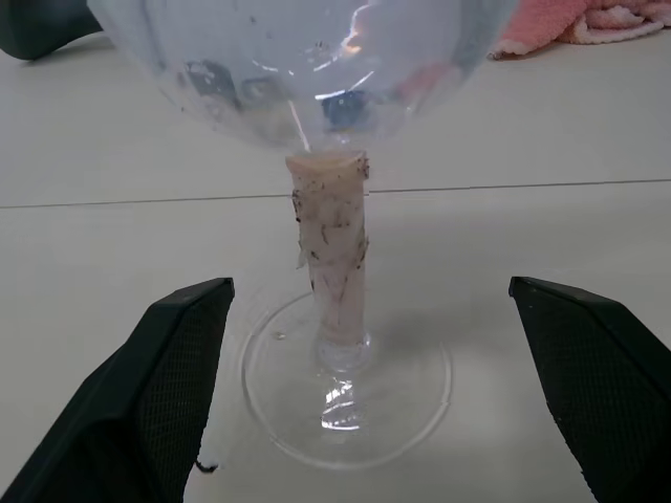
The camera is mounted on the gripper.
Prompt: Tell me if point <347, 280> is beyond 7 cm from the camera. Format: JSON
Response: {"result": true}

Prompt: Tell me if point <17, 40> is beyond 74 cm from the camera. Format: JSON
Response: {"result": false}

Prompt: Tell me if point <247, 310> is beyond 12 cm from the camera. Format: JSON
Response: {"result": true}

Prompt: Tell me if point <233, 378> is beyond 30 cm from the camera. Format: JSON
Response: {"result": false}

Prompt: Tell me if point <402, 398> is beyond 18 cm from the camera. Format: JSON
Response: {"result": false}

Prompt: Tell me if point <288, 372> is beyond 20 cm from the camera. Format: JSON
Response: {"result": false}

Prompt: Range to point <406, 460>? Use centimetres. Format: JSON
Response: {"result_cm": 12.4}

